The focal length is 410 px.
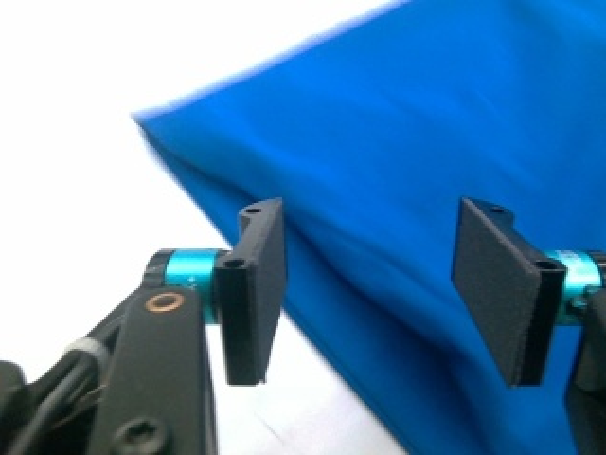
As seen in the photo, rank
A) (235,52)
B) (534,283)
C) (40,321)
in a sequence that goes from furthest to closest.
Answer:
(235,52)
(40,321)
(534,283)

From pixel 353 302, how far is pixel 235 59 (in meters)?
0.142

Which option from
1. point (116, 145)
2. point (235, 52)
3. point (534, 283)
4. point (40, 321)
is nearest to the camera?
point (534, 283)

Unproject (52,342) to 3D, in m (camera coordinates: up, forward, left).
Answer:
(-0.039, 0.148, 0.086)

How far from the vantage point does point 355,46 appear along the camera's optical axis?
230 millimetres

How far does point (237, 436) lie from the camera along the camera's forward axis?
0.141m

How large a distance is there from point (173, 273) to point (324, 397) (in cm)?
9.1

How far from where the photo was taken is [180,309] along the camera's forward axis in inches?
2.72

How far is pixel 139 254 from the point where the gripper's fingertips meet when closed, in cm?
9.9

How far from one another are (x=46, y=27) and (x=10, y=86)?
1.76 inches

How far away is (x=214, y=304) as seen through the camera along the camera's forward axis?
81 mm

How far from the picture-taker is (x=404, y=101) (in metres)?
0.209

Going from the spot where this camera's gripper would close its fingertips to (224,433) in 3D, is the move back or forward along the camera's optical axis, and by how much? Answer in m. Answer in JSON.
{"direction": "forward", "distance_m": 0.030}

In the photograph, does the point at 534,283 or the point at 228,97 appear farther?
the point at 228,97

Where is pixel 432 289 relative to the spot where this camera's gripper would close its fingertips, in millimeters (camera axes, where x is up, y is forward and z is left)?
(-23, 54, -34)

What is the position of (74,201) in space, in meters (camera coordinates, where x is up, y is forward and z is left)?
(0.010, 0.176, 0.093)

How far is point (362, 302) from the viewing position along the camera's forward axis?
16.9cm

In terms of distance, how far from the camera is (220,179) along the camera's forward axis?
185 mm

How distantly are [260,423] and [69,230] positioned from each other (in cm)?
10.6

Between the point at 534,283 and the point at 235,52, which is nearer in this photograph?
the point at 534,283

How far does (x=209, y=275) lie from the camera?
0.082 meters

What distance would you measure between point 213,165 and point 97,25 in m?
0.117

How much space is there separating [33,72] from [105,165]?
7.2cm

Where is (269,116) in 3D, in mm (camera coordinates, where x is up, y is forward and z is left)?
(55, 205, 16)

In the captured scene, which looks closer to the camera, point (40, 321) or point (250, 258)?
point (250, 258)

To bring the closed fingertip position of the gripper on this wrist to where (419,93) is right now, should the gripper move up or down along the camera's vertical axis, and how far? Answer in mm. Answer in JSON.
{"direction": "up", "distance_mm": 73}

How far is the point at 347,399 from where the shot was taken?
0.149m
